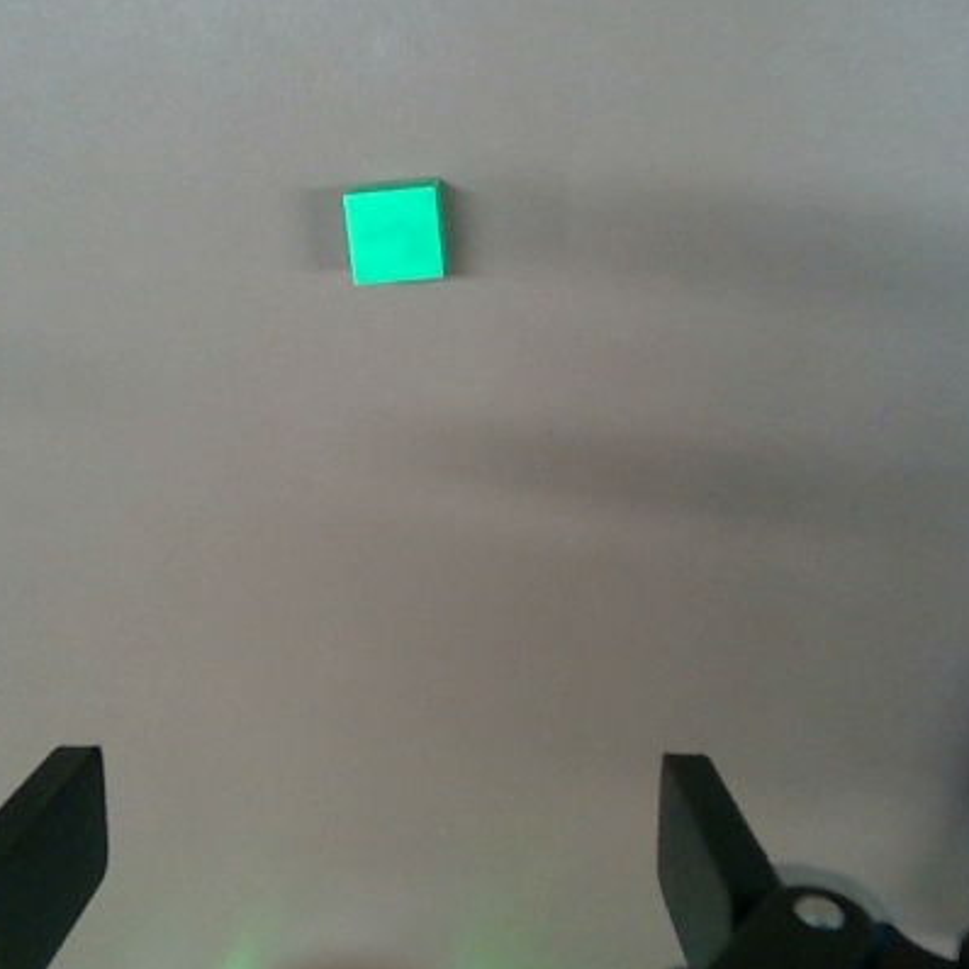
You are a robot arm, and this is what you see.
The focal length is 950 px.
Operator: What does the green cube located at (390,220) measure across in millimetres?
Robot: 36mm
